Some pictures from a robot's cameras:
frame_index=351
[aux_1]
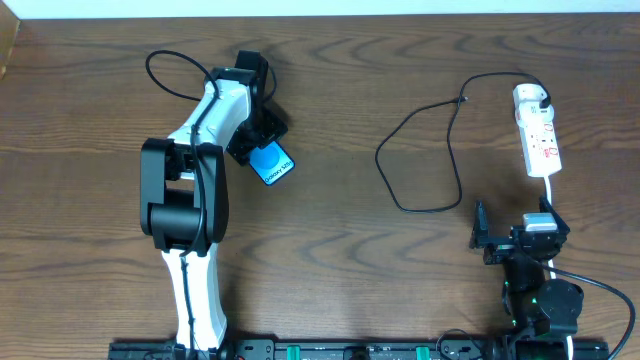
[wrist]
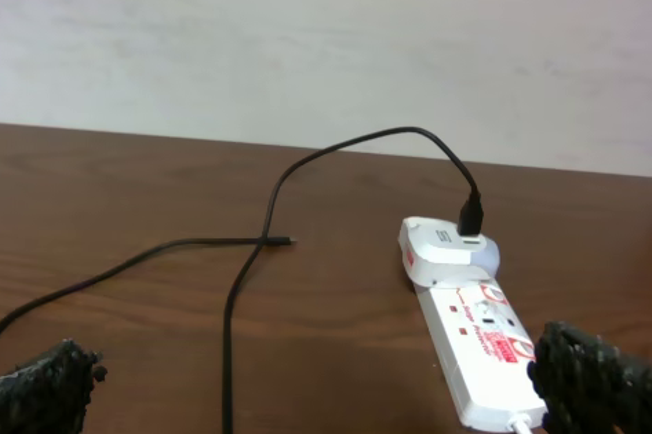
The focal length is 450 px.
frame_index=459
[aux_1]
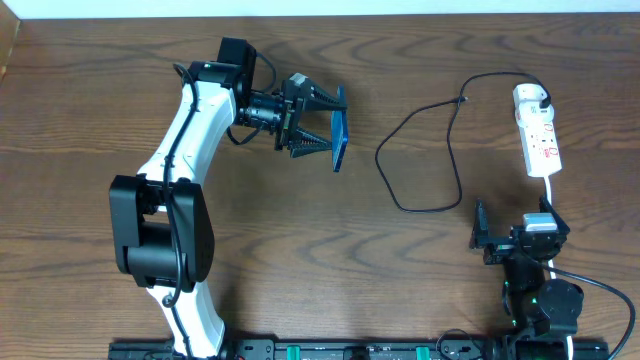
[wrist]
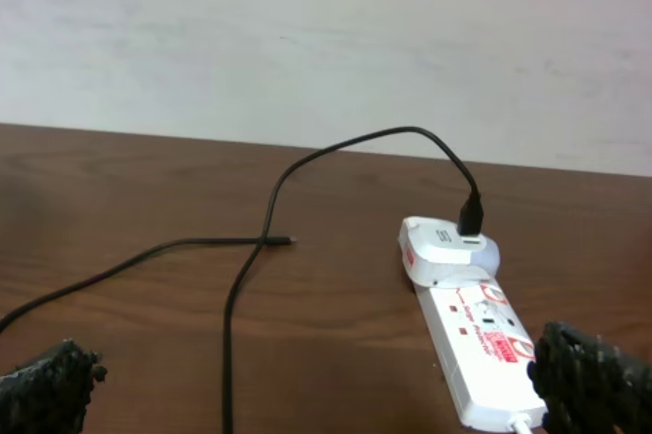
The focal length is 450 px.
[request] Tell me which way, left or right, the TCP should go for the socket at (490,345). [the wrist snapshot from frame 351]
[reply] right
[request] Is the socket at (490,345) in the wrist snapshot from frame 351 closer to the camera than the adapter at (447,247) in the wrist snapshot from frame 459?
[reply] yes
